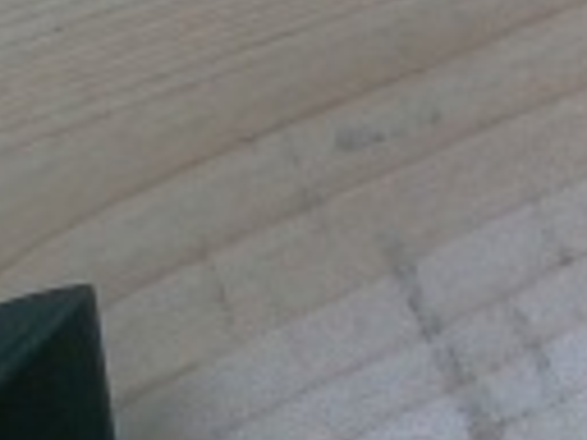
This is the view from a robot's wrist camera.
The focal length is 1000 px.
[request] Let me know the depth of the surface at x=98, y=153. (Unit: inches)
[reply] 5.0
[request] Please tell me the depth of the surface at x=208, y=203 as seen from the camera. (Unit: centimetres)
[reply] 12.2
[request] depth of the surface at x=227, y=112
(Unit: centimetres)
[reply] 12.7
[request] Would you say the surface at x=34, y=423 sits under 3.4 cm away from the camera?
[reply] no
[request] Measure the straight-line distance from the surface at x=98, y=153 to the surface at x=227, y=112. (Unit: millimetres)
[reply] 16
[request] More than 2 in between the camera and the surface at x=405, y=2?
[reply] yes
